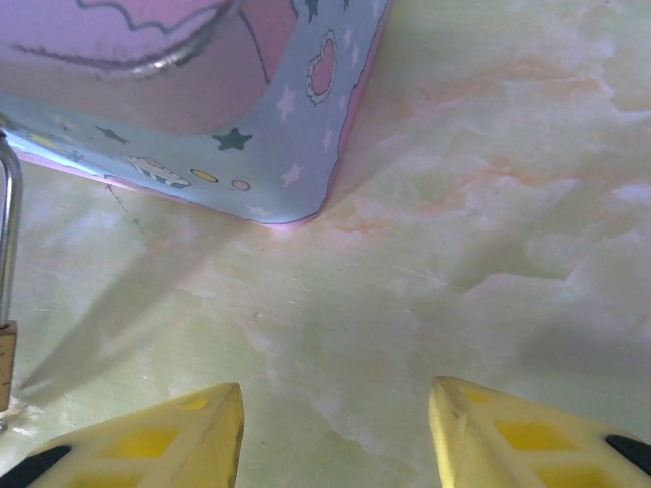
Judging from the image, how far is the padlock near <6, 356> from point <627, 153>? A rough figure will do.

My estimate is 185mm.

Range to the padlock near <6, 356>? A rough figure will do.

The camera is 113mm from the padlock near <6, 356>.

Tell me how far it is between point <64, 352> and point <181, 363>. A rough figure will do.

About 40mm apart.

